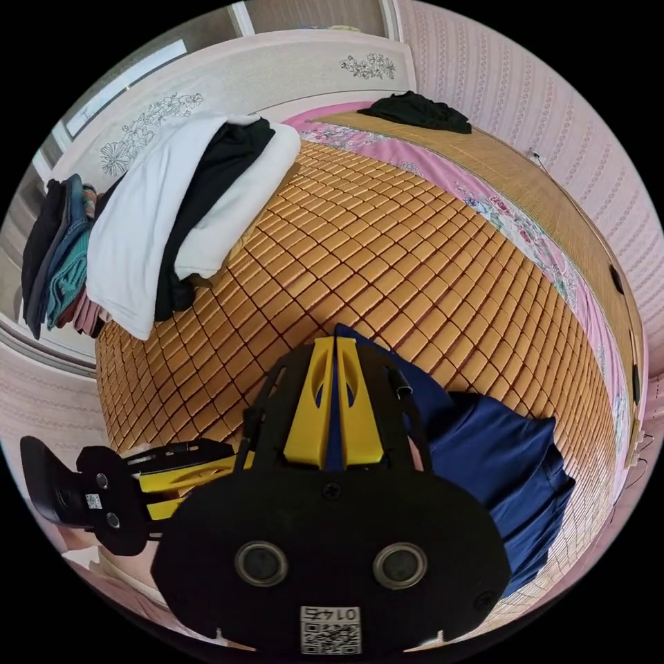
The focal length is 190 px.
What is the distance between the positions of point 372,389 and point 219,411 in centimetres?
17.6

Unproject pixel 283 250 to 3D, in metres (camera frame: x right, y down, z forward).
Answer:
(-0.062, -0.111, 0.225)

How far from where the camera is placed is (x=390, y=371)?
8.8cm

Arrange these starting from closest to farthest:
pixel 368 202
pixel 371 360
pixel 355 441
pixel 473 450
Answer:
pixel 355 441 < pixel 371 360 < pixel 473 450 < pixel 368 202

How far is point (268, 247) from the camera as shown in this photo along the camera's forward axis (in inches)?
9.03

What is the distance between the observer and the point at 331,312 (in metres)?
0.196

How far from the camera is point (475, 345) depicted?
17.5cm

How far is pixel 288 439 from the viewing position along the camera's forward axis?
63 millimetres

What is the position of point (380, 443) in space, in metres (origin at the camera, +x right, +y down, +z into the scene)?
(0.017, 0.036, 0.061)

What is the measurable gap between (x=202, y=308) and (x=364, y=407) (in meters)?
0.239

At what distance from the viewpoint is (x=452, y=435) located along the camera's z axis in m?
0.145

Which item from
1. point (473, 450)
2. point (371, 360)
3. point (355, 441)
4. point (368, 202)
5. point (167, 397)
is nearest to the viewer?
point (355, 441)

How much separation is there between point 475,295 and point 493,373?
0.091m

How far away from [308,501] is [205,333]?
8.99 inches

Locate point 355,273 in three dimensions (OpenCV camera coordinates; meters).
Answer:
(0.026, -0.073, 0.209)

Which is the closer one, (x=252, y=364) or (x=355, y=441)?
(x=355, y=441)

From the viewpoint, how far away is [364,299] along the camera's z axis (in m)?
0.197

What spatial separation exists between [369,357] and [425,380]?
0.328 feet

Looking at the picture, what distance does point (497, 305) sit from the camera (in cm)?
18.4

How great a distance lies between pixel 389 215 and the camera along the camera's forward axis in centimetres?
23.3

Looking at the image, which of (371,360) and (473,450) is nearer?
(371,360)

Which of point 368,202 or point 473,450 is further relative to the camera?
point 368,202

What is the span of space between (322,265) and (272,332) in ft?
0.311
